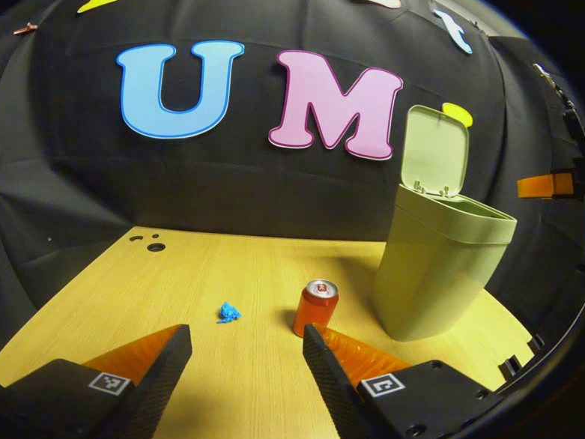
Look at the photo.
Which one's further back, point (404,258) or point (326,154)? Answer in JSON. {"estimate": "point (326,154)"}
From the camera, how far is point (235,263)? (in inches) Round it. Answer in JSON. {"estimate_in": 23}
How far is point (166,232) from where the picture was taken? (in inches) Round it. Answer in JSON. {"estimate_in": 27}
